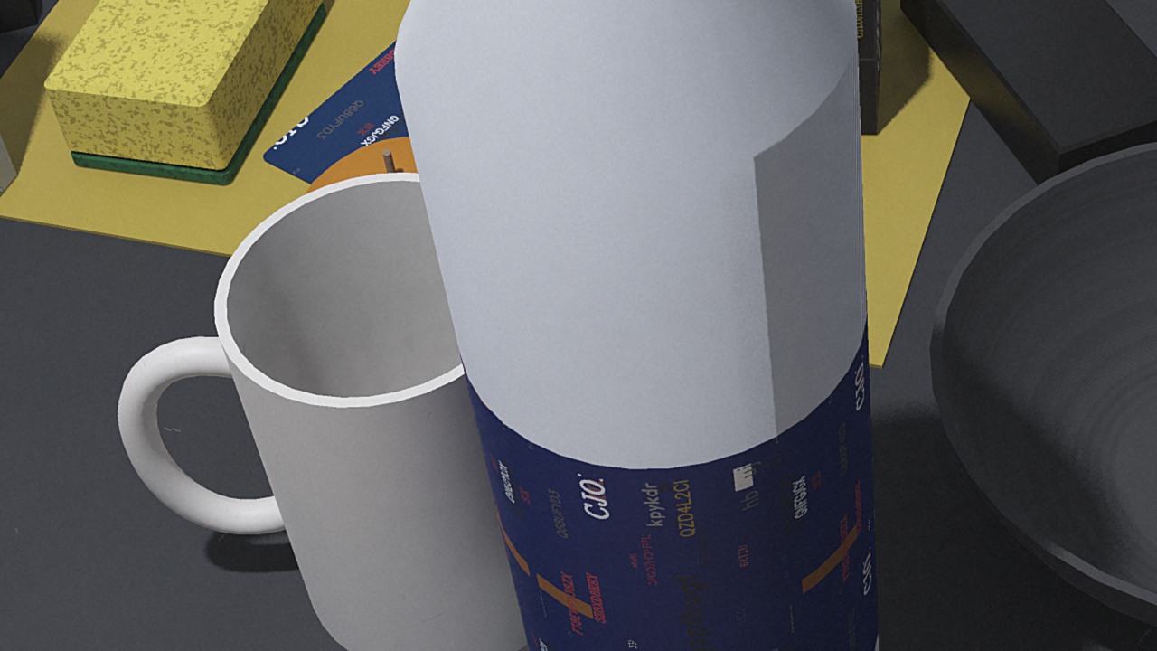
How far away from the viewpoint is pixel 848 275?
44.1 centimetres

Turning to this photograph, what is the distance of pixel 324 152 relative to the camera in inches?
29.78

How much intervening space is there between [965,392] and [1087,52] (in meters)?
0.16

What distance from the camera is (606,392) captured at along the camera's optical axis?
1.416ft

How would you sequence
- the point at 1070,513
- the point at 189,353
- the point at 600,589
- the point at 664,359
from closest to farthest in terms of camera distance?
1. the point at 664,359
2. the point at 600,589
3. the point at 189,353
4. the point at 1070,513

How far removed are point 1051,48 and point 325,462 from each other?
297 mm

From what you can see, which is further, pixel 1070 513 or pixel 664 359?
pixel 1070 513

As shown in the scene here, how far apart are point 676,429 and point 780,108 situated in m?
0.07

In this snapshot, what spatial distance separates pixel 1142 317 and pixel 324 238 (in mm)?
240

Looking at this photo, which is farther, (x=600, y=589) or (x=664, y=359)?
(x=600, y=589)

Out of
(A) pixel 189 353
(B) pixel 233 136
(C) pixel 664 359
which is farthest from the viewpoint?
(B) pixel 233 136

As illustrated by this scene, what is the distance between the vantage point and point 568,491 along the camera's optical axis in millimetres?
461

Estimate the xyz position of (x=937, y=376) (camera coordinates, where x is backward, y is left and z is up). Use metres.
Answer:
(-0.588, -0.095, -0.014)

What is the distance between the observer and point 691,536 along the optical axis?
463 mm

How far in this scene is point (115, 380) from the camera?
69.8cm

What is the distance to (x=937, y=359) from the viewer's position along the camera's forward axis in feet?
1.94

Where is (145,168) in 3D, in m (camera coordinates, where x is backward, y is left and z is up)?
(-0.757, 0.148, 0.053)

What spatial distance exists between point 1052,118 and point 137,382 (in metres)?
0.30

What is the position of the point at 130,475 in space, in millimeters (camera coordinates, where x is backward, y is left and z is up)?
(-670, 135, -45)

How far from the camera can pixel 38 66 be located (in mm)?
808

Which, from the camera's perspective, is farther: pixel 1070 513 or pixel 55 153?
pixel 55 153

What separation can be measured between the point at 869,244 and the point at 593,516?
25.8 cm

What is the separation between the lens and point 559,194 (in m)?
0.39
